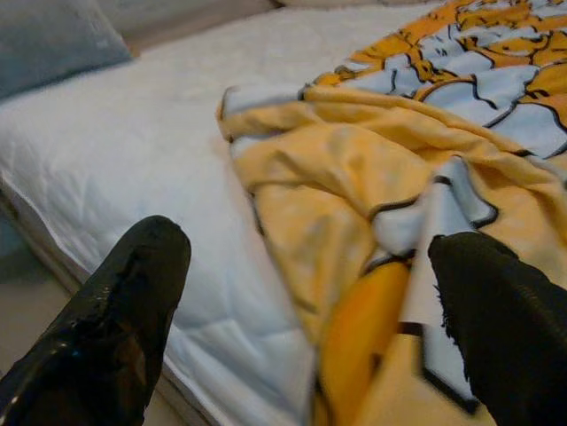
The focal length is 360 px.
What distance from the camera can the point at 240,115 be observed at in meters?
0.396

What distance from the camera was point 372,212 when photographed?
23.3 cm

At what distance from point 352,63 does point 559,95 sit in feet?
1.079

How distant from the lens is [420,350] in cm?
16.5

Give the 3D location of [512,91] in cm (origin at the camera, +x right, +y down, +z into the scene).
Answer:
(28.6, -14.7, 44.5)

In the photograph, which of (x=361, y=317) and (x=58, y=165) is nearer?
(x=361, y=317)

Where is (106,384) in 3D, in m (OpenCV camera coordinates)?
(-0.029, 0.029, 0.061)

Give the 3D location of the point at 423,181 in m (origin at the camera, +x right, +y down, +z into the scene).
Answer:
(0.094, -0.019, 0.238)

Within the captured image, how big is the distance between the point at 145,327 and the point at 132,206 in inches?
15.77

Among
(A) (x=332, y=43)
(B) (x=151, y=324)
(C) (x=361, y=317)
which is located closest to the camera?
(B) (x=151, y=324)

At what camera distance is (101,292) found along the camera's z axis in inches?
2.58

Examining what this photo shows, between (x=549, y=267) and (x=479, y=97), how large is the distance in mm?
303

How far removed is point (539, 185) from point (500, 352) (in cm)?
22.2

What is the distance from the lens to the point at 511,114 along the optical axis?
1.306ft

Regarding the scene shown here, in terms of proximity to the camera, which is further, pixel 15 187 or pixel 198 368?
pixel 15 187

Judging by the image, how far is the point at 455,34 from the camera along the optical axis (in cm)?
73.2

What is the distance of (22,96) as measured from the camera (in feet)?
2.917

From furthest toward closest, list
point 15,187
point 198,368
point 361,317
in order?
point 15,187 > point 198,368 > point 361,317

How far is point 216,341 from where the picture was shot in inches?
12.48

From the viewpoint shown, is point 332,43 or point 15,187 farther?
point 332,43

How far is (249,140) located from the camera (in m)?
0.387

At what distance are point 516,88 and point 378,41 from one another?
1.206ft

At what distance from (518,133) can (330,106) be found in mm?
203
